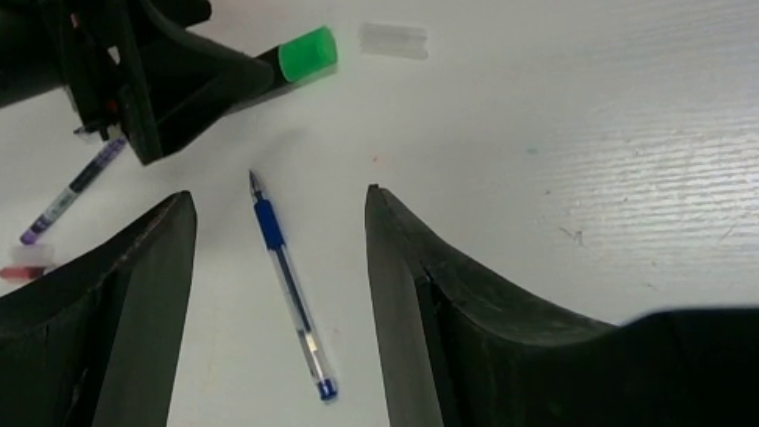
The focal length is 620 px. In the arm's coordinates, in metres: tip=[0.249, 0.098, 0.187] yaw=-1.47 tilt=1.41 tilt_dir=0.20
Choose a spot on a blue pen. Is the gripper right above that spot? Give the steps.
Blue pen: at (264, 212)
Where the gripper would land: (486, 323)
Gap right in the image ≈ -0.114 m
Gap up in the image ≈ 0.073 m
Image right, in the arm's axes = (cos(yaw), sin(yaw)) = (cos(-1.47), sin(-1.47)) = (0.101, -0.995)
Image up, in the arm's axes = (-sin(yaw), cos(yaw)) = (0.995, 0.101)
Move = gap right × image right + gap up × image up = -0.114 × (0.101, -0.995) + 0.073 × (0.995, 0.101) = (0.061, 0.121) m
New position = tip + move = (0.249, 0.098) + (0.061, 0.121) = (0.310, 0.219) m
Length of the move = √(0.061² + 0.121²) = 0.136 m
Lined up (within 0.02 m)? 0.136 ≥ 0.02, so no
